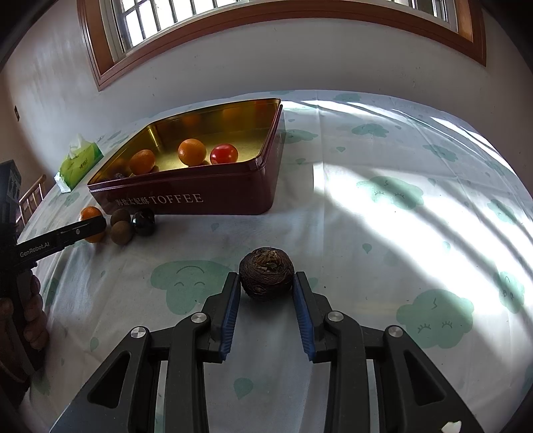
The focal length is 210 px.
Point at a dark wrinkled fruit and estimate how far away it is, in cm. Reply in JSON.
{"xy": [265, 269], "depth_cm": 11.3}
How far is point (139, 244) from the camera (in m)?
0.170
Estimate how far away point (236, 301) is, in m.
0.102
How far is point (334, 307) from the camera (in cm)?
11.2
